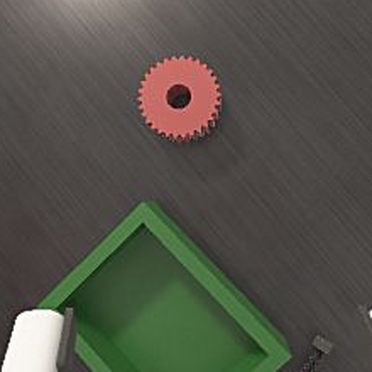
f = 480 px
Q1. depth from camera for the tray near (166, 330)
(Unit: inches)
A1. 9.7 inches from the camera.

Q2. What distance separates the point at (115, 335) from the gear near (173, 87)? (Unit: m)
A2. About 0.130 metres, straight-line.

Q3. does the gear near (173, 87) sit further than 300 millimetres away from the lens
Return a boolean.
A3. False

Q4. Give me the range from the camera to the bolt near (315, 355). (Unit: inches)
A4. It's roughly 9.3 inches from the lens.

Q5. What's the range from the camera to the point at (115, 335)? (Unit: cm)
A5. That's 24.9 centimetres.

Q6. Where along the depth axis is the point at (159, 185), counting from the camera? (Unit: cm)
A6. Its depth is about 25.2 centimetres.

